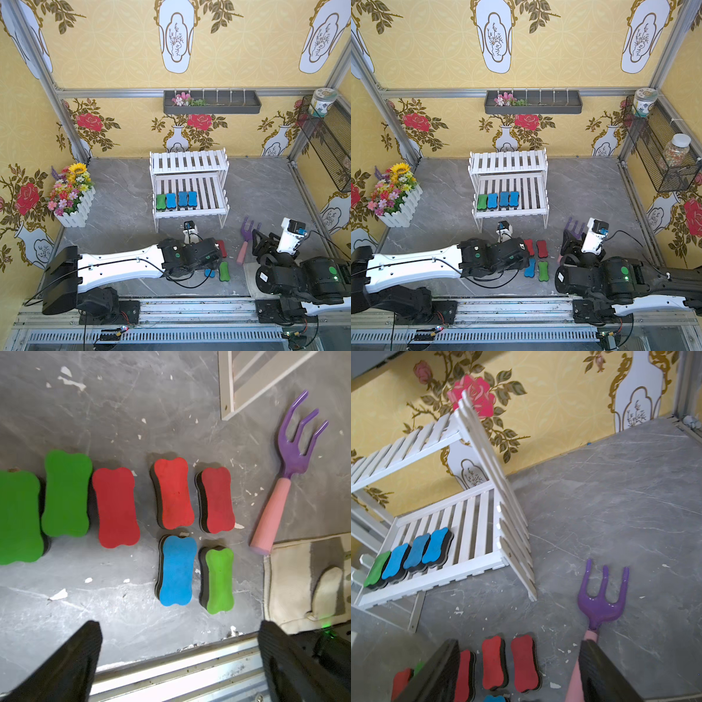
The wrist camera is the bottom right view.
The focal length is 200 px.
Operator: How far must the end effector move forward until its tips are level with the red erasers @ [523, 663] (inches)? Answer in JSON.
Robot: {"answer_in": 5.2}
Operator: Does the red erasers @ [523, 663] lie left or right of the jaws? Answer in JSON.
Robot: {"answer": "right"}
